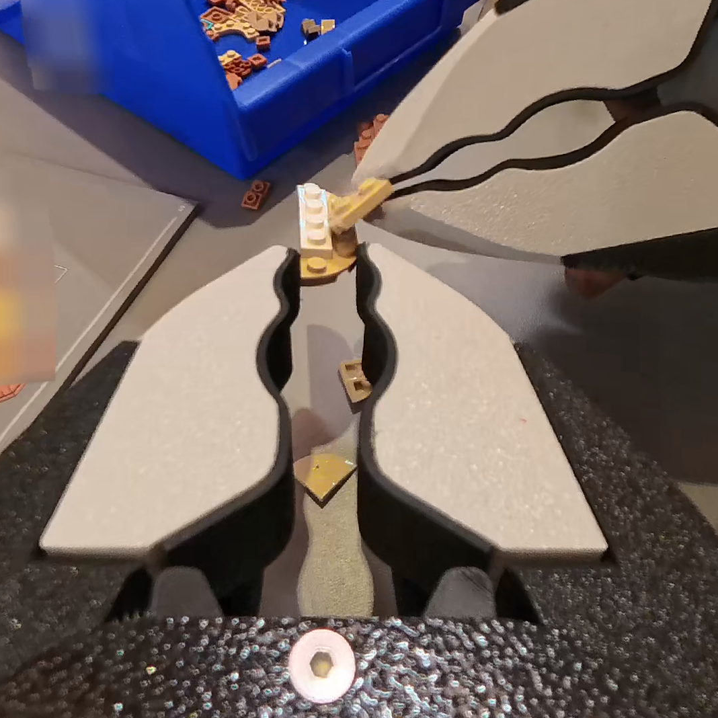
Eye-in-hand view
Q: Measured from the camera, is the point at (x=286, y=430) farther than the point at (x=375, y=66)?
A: no
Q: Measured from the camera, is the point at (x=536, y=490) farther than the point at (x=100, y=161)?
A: no
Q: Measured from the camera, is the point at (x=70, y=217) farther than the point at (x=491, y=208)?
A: yes
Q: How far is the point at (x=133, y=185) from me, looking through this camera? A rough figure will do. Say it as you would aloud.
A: twenty-four centimetres
